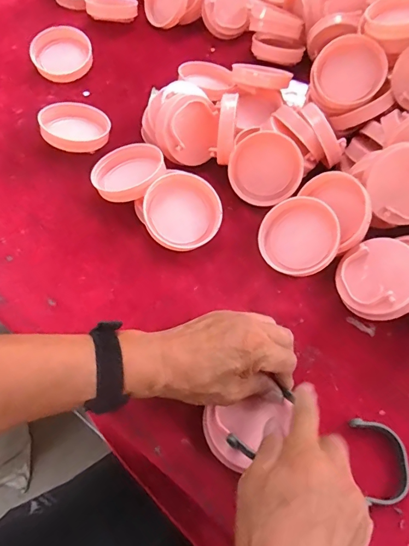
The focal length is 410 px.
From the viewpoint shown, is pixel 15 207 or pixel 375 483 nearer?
pixel 375 483

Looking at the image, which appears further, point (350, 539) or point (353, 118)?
point (353, 118)

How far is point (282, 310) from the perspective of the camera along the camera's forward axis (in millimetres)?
473

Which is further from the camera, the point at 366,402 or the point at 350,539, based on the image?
the point at 366,402

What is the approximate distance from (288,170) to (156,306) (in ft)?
0.795

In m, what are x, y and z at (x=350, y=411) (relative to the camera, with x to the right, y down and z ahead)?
(0.150, 0.142, 0.417)

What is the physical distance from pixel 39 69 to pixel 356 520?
686mm

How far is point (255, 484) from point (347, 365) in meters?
0.200

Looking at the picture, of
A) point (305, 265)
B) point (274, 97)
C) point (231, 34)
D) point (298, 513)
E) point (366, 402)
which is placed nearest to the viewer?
point (298, 513)

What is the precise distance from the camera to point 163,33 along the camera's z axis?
27.95 inches

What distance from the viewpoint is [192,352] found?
342 mm

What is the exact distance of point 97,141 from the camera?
21.27 inches

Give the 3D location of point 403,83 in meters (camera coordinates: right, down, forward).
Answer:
(0.264, -0.250, 0.536)

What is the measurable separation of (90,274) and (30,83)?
34.9 centimetres

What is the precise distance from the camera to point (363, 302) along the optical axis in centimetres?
44.5

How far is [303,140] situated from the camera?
0.530 meters

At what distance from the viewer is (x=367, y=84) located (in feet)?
1.808

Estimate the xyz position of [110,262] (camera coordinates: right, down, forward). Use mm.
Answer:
(-110, -12, 475)

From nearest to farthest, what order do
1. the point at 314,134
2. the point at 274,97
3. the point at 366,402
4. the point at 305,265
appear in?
the point at 366,402 → the point at 305,265 → the point at 314,134 → the point at 274,97

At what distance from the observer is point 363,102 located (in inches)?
21.80

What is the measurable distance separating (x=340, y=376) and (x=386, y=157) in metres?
0.256

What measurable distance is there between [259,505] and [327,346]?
21.7cm

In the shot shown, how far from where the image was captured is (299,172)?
20.38 inches
